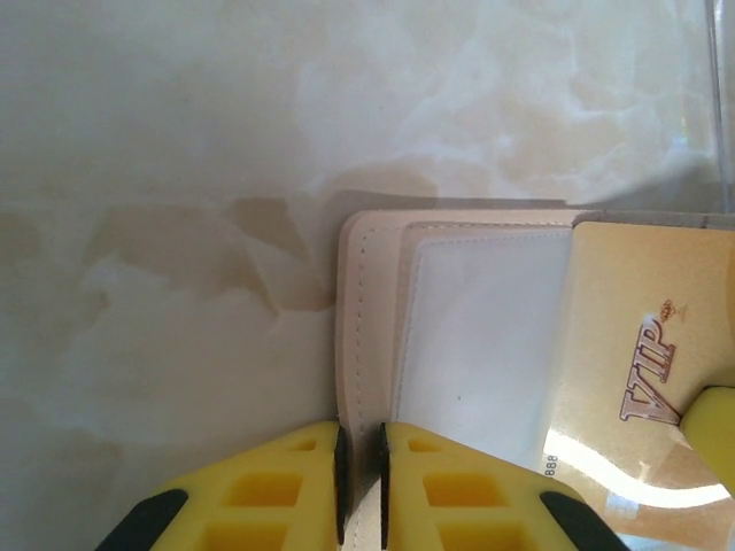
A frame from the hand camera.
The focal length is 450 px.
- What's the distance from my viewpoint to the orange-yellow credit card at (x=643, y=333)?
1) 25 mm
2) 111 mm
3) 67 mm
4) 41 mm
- 2)
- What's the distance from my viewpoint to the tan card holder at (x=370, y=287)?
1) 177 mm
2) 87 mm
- 2)
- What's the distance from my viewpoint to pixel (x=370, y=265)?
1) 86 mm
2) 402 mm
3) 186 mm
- 1)
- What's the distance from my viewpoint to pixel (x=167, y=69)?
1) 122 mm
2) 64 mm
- 2)
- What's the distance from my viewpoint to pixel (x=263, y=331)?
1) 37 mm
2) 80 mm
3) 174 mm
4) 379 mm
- 2)
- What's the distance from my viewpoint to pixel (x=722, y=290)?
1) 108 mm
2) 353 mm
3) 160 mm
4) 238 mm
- 1)
